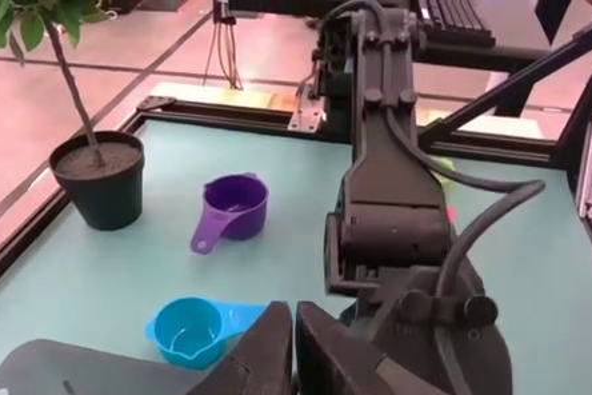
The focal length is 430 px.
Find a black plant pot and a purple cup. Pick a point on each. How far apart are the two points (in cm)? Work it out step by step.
Black plant pot: pixel (103, 187), depth ≈ 53.0 cm
Purple cup: pixel (232, 218), depth ≈ 53.2 cm
Offset in the image plane ≈ 16.3 cm
Depth offset = 53.2 − 53.0 = 0.2 cm
Straight-line distance = √(offset in the image plane² + depth offset²) = √(16.3² + 0.2²) = 16.3 cm
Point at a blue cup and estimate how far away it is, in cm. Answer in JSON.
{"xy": [194, 322], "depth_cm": 45.6}
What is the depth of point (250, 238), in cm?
57.7
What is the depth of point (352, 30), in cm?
35.2
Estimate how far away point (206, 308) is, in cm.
44.9
